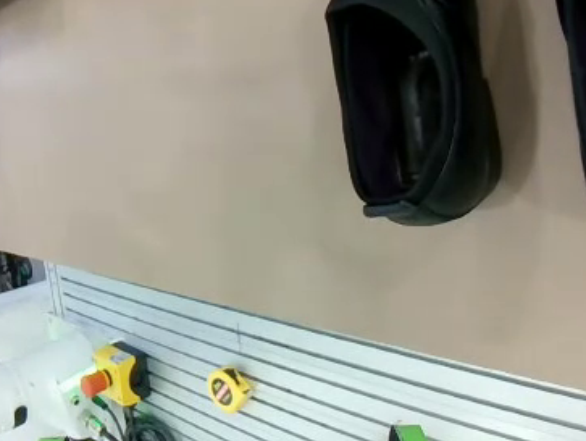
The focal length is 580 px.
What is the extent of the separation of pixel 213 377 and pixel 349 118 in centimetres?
53.3

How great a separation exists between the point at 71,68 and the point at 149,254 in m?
0.229

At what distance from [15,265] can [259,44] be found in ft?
9.944

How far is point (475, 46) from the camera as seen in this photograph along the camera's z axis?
0.297 meters

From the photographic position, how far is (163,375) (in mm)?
869

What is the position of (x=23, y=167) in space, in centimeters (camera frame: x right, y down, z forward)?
(-36.3, -7.8, 73.5)

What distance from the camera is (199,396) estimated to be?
0.819m

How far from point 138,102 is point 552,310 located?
1.348 ft

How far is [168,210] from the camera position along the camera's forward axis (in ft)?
1.813

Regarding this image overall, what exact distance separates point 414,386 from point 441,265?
0.787 feet

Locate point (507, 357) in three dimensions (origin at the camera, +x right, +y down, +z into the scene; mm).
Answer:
(144, 87, 362)

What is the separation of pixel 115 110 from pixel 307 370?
1.193ft

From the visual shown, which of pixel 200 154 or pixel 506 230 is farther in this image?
pixel 200 154

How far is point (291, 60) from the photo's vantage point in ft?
1.393

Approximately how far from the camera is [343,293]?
0.441 metres

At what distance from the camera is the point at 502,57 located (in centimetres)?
32.6

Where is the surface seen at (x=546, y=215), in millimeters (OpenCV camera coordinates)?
(152, -5, 330)

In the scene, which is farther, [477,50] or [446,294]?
[446,294]

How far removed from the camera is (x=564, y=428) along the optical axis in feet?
1.556

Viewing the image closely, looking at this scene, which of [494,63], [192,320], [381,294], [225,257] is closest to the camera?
[494,63]

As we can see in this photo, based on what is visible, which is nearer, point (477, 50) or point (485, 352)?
point (477, 50)

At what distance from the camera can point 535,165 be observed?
0.328 metres

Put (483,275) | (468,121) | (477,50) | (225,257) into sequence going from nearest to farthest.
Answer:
(468,121)
(477,50)
(483,275)
(225,257)
